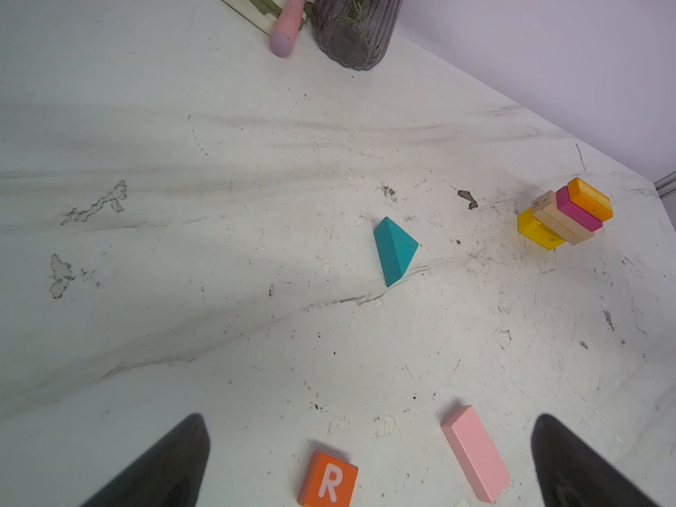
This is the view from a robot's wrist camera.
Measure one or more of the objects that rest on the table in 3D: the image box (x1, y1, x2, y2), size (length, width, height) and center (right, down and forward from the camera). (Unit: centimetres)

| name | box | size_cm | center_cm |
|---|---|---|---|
| pink rectangular block | [442, 405, 511, 503] | [6.4, 3.0, 1.5] | [11.2, 15.4, 26.1] |
| teal triangular block | [373, 217, 419, 286] | [5.5, 2.6, 3.1] | [5.5, -0.1, 30.9] |

